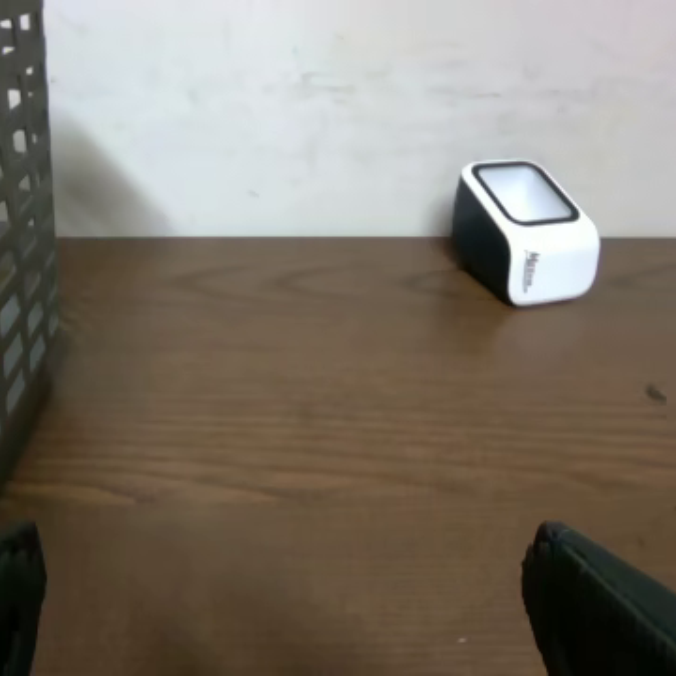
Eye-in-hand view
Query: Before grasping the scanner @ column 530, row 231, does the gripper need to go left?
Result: Nope.
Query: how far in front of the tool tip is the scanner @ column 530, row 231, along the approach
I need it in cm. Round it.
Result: About 40cm, forward only.
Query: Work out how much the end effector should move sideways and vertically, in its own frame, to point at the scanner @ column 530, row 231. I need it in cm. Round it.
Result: The gripper should go 20cm to the right and 6cm down.
